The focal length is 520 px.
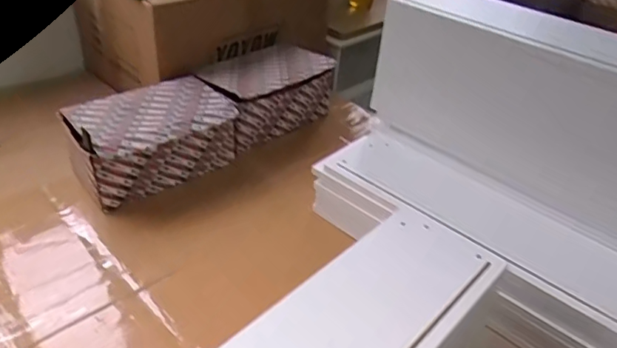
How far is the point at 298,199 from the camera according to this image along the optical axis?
857mm

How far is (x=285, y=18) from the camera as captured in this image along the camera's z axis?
1092 mm

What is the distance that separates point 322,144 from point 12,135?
59.3 centimetres

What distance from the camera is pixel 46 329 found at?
614 mm

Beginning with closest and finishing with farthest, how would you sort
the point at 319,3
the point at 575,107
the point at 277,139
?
the point at 575,107, the point at 277,139, the point at 319,3

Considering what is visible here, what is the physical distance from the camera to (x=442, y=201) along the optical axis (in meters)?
0.798

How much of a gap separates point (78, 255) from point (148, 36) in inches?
15.75

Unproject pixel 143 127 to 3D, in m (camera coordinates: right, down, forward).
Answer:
(-0.250, -0.070, 0.783)

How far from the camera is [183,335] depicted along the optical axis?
0.780 meters

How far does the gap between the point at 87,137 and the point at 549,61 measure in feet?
2.000

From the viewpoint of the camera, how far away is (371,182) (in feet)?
2.391

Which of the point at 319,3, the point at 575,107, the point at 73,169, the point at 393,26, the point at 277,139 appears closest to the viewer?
the point at 575,107

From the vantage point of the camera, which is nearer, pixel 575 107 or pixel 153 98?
pixel 575 107

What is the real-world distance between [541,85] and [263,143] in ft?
1.623

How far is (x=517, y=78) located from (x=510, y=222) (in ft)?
0.665

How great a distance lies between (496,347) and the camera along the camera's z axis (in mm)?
667

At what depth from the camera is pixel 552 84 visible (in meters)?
0.666

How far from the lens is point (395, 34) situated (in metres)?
0.761

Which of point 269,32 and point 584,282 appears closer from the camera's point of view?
point 584,282

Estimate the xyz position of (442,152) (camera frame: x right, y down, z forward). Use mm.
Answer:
(206, -33, 791)

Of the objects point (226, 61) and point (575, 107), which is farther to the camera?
point (226, 61)

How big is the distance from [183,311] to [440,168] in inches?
17.76

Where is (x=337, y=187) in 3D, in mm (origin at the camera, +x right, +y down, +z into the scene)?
(43, 20, 755)
